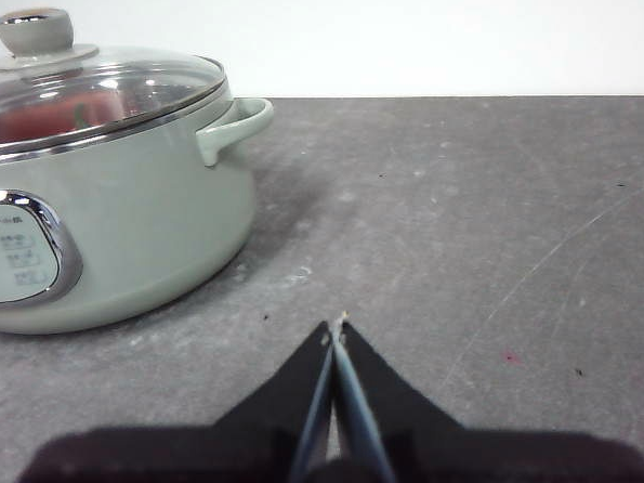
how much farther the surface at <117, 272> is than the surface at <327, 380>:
19.9 cm.
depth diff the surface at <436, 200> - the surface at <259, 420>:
38.0 cm.
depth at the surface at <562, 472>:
5.2 cm.
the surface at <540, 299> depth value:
32.6 cm.
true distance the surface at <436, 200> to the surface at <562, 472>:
42.2 cm.
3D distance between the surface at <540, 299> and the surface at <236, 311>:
20.9 cm.
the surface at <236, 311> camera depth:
34.9 cm.
